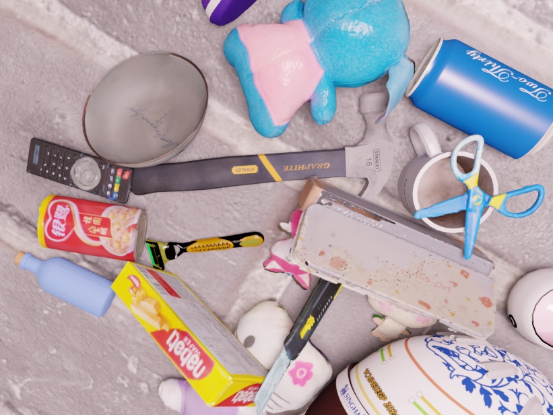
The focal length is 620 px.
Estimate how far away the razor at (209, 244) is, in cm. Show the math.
Edges: (148, 250), (263, 241)
Real size across the line of sight: about 14.2 cm
Size in the image = sqrt((263 - 148)^2 + (250 - 241)^2) = 115 px
Depth = focal length * real size / size in the image = 620 * 14.2 / 115 = 76.6 cm
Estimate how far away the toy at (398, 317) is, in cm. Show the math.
Edges: (367, 296), (437, 321)
Real size across the line of sight: about 8.7 cm
Size in the image = sqrt((437 - 367)^2 + (321 - 296)^2) = 74 px
Depth = focal length * real size / size in the image = 620 * 8.7 / 74 = 72.9 cm
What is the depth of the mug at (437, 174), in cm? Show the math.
Edges: (409, 137), (498, 191)
Real size across the line of sight: about 11.4 cm
Size in the image = sqrt((498 - 409)^2 + (191 - 137)^2) = 104 px
Depth = focal length * real size / size in the image = 620 * 11.4 / 104 = 68.0 cm
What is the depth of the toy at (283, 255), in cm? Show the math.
Edges: (295, 209), (306, 290)
Real size across the line of sight: about 9.5 cm
Size in the image = sqrt((306 - 295)^2 + (290 - 209)^2) = 82 px
Depth = focal length * real size / size in the image = 620 * 9.5 / 82 = 71.8 cm
